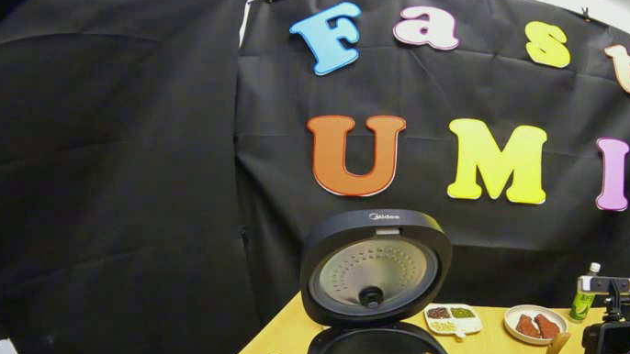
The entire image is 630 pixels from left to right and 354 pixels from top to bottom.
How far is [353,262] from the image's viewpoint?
368mm

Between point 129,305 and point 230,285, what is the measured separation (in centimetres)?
37.4

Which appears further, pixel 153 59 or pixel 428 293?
pixel 153 59

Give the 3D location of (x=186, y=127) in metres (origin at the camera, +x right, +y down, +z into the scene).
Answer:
(-0.389, -0.185, 0.829)

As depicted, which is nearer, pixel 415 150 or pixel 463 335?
pixel 463 335

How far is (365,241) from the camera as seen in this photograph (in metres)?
0.34

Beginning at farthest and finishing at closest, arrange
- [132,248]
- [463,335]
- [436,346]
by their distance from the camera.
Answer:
[132,248] → [463,335] → [436,346]

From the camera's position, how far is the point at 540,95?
2.294 ft

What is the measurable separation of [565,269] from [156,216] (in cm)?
126.3

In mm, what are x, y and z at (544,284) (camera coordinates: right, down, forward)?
(724, 352, 657)

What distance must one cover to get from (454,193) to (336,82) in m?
0.53

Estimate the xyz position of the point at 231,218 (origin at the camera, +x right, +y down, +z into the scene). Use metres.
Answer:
(-0.280, 0.148, 0.947)

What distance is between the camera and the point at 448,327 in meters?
0.57

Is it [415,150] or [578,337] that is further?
[415,150]

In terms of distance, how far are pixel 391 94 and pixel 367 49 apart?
0.20m

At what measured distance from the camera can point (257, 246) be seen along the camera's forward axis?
96.5 cm

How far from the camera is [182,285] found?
2.542 feet

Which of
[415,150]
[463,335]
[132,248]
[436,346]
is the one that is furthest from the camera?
[415,150]

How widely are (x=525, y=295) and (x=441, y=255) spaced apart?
2.161 feet

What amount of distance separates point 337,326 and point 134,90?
2.718ft

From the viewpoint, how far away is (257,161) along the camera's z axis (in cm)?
94.7

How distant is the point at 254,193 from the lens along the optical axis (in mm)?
980

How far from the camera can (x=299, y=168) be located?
3.010ft
